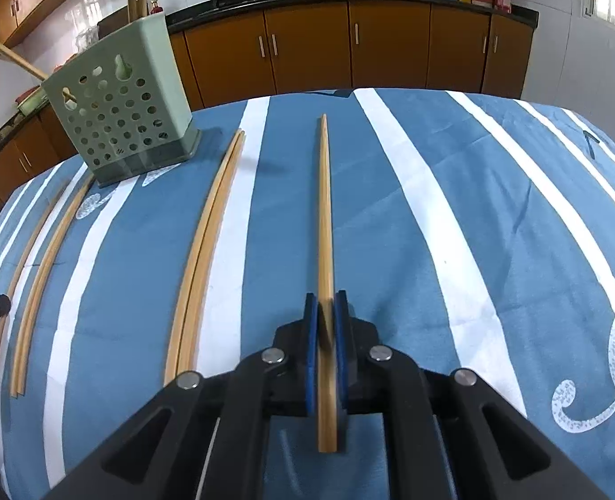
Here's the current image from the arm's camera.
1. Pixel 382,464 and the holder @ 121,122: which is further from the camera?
holder @ 121,122
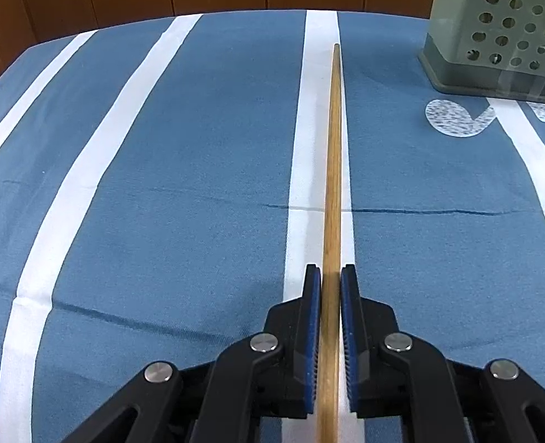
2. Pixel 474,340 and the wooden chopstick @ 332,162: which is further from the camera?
wooden chopstick @ 332,162
